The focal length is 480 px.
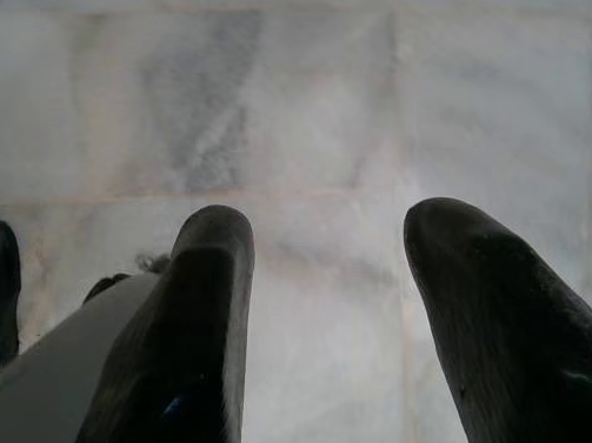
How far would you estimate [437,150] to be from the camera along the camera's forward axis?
2.079 ft

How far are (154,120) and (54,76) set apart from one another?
139mm

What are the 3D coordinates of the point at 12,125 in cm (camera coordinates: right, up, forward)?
(-36.5, 12.4, 58.0)

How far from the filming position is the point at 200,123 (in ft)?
1.98

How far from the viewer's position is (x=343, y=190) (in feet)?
2.06

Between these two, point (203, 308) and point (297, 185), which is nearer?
point (203, 308)

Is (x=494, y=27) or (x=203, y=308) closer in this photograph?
(x=203, y=308)

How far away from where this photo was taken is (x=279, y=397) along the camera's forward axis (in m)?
0.64

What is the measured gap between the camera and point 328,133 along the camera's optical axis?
0.62 meters

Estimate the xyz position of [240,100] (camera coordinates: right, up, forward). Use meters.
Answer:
(-0.072, 0.157, 0.606)

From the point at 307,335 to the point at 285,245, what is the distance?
12.5 cm

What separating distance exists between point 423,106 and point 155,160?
35.7 centimetres

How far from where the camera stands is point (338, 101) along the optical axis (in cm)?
61.8

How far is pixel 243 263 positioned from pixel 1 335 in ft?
2.02

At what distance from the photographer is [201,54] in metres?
0.60

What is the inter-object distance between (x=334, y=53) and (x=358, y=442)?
0.52 m

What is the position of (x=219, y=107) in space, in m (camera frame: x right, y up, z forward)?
(-0.100, 0.148, 0.603)

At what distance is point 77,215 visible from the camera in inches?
23.45

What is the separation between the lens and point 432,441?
65.8 centimetres

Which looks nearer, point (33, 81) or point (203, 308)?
point (203, 308)

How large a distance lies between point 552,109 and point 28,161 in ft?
2.28
